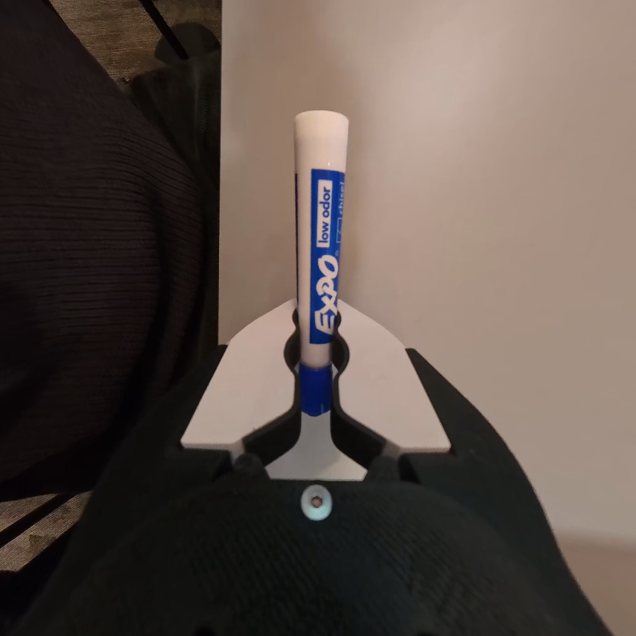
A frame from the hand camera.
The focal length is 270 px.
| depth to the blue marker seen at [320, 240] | 97 millimetres |
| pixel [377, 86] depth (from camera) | 178 millimetres |
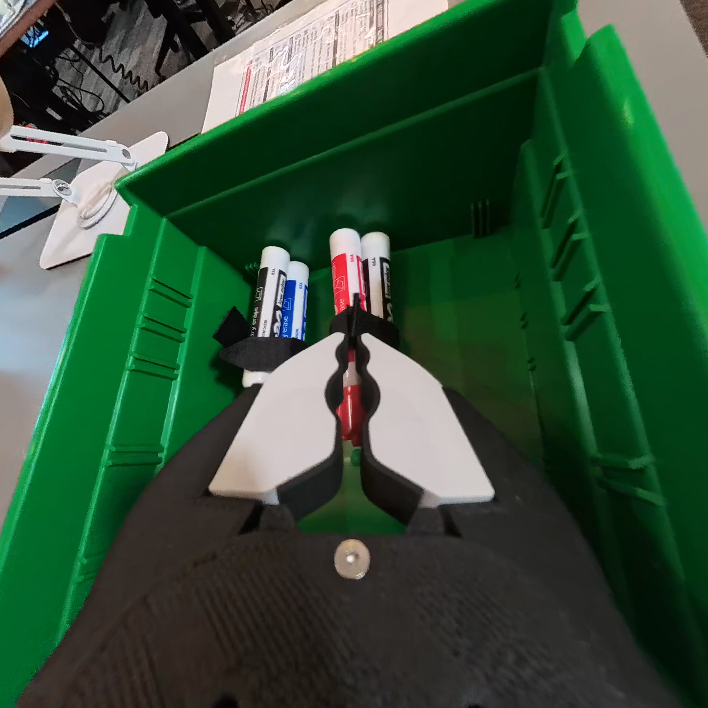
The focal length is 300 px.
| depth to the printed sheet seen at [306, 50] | 314 millimetres |
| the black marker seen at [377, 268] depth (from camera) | 171 millimetres |
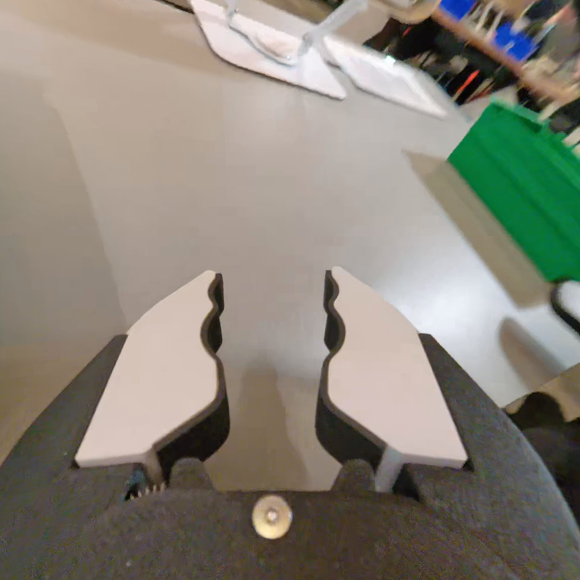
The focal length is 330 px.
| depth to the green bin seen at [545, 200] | 479 millimetres |
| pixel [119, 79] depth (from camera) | 295 millimetres |
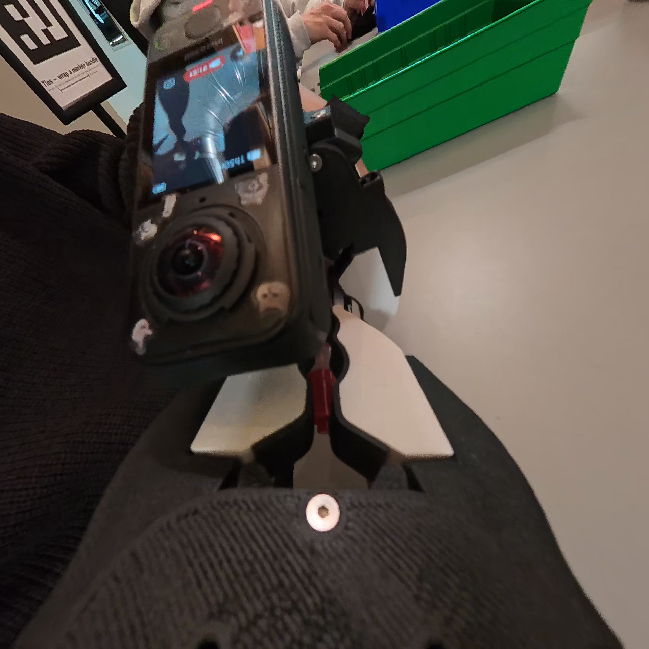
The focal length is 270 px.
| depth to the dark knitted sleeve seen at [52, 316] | 226 millimetres |
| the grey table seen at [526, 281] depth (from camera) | 223 millimetres |
